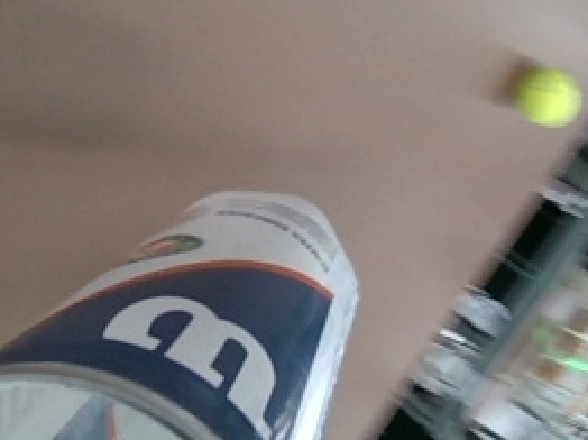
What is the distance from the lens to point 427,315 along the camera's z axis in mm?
1346

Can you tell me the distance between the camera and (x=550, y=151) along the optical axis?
1.307 m

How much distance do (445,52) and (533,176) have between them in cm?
52.5

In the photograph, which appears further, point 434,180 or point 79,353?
point 434,180

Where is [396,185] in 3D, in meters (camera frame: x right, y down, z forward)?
(0.111, -0.037, 0.944)

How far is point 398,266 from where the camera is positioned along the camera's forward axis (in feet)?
3.640

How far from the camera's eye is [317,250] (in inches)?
9.63

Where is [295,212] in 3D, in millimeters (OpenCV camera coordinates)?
(1, -2, 265)

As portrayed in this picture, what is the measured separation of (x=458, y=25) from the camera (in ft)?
2.702

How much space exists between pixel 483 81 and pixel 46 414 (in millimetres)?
817

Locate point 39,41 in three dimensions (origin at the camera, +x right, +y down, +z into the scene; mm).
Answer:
(-135, -95, 472)

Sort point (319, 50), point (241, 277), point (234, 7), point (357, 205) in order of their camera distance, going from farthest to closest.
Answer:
point (357, 205) → point (319, 50) → point (234, 7) → point (241, 277)

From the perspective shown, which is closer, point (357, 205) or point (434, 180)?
point (357, 205)

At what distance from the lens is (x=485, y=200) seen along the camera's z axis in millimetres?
1209

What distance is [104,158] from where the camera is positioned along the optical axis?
566 millimetres

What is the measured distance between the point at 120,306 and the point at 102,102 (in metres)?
0.378

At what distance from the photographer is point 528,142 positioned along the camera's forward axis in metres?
1.201

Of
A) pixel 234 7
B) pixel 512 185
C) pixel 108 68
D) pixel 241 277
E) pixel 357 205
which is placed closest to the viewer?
pixel 241 277

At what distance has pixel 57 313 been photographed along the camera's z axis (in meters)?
0.184

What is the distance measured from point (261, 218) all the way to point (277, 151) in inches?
18.83

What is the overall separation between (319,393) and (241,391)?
1.54 inches

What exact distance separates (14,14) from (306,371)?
330 millimetres
